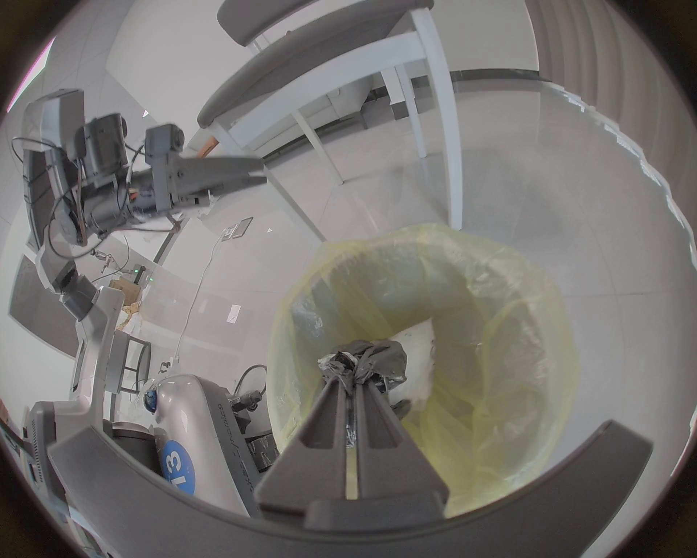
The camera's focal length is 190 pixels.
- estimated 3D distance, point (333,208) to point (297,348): 58.4 cm
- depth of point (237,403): 29.6 cm
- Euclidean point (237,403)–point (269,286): 38.9 cm
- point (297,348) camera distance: 17.1 cm
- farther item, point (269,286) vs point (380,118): Point (380,118)
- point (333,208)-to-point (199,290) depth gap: 23.5 cm
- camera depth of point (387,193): 56.8 cm
